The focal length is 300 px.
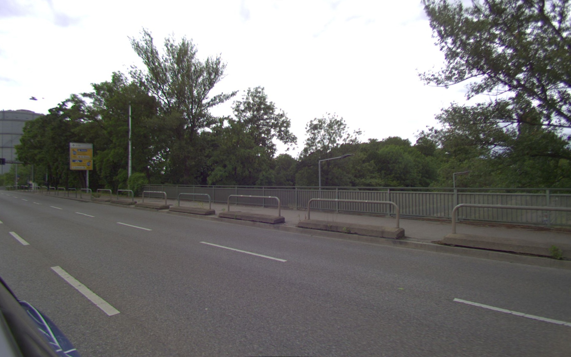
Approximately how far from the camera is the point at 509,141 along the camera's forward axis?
1236 cm

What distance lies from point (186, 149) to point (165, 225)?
2014cm

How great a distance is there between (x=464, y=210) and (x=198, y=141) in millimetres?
27571

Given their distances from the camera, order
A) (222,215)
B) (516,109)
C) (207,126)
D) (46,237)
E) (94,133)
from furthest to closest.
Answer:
(94,133), (207,126), (222,215), (516,109), (46,237)

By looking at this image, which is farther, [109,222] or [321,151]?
[321,151]

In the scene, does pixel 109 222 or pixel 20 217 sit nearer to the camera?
pixel 109 222

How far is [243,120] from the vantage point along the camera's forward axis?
36.3m

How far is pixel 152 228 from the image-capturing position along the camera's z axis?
10.9m

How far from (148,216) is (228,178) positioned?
47.4 feet

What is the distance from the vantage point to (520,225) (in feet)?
31.3

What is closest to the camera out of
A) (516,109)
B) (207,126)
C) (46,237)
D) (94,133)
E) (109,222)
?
(46,237)

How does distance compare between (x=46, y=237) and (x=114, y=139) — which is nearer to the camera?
(x=46, y=237)

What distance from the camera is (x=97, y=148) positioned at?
115 ft

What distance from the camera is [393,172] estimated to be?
2477 inches

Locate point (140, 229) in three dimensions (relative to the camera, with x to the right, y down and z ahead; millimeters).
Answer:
(-5116, 1830, 10831)

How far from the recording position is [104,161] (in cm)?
3400

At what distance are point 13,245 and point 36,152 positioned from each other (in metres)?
52.3

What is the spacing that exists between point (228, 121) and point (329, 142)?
12.4 meters

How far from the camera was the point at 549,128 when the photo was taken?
12.5m

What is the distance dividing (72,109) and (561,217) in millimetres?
40447

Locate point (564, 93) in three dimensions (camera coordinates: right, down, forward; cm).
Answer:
(1139, -329, 1192)

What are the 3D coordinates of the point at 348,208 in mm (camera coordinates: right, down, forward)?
(3123, 1382, 13658)

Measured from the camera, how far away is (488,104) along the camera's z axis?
11308 millimetres
